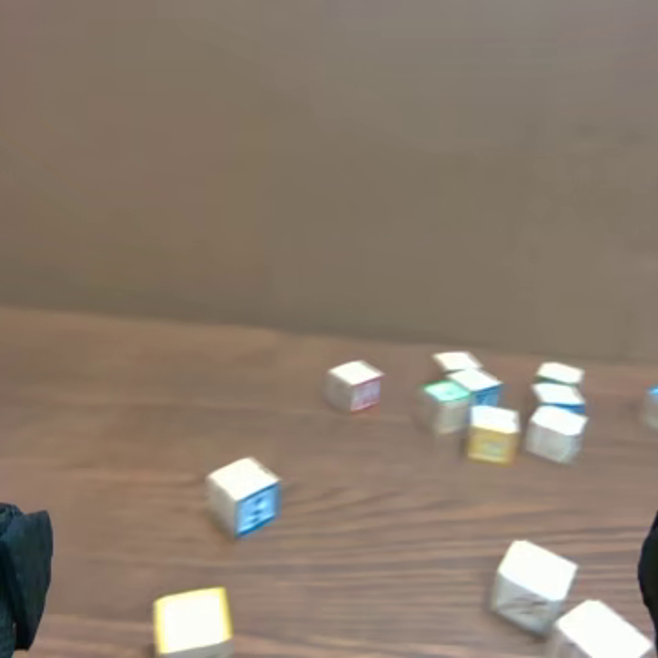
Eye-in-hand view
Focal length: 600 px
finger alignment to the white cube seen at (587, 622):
right by 12.9 centimetres / down by 18.1 centimetres
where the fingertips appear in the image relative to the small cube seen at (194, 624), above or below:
above
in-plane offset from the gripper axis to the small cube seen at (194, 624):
left by 5.8 centimetres / down by 16.4 centimetres
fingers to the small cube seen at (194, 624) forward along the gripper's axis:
11.0 centimetres
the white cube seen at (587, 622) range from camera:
28.6 centimetres
